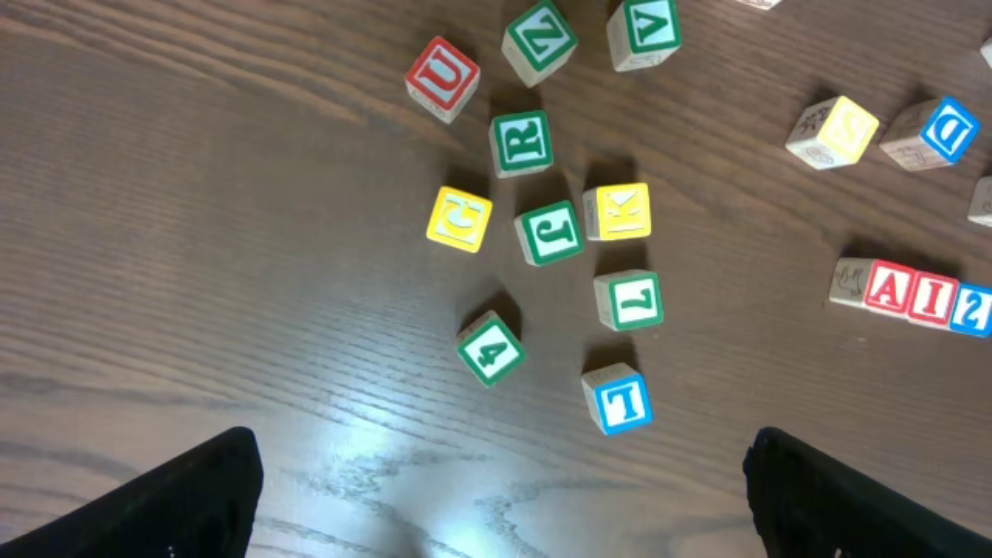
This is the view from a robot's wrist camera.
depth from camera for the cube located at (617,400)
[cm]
approximately 29.2 centimetres
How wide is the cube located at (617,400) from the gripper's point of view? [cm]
approximately 3.5 centimetres
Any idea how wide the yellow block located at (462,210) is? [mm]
approximately 30 millimetres
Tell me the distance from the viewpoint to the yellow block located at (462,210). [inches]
approximately 10.9 inches
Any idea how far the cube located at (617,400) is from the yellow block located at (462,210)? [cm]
approximately 14.1 centimetres
